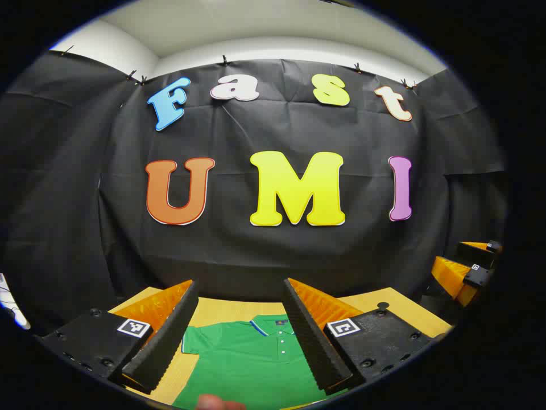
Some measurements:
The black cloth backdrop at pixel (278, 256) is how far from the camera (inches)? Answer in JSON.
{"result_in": 23.9}
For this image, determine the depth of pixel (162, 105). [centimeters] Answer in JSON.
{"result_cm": 64.2}
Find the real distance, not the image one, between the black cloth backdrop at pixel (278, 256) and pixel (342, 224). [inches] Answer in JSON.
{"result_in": 10.1}
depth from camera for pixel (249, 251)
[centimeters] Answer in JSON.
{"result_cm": 61.0}
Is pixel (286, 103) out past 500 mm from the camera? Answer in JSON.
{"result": true}
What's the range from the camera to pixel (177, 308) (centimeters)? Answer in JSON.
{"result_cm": 8.5}
